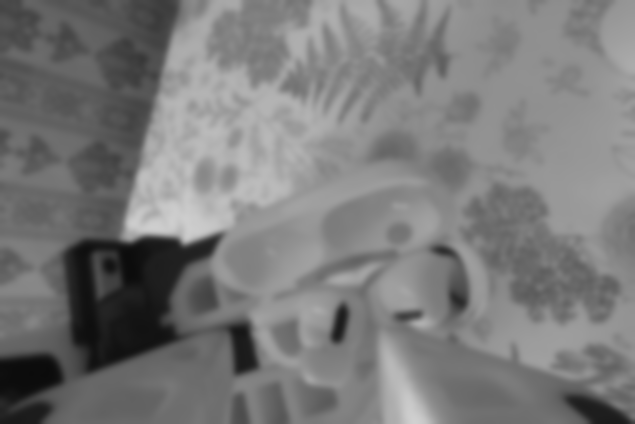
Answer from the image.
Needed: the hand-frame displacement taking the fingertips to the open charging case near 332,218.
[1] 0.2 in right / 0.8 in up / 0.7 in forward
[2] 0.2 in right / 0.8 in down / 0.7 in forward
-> 1
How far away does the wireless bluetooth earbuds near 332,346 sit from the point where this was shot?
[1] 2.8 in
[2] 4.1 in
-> 2
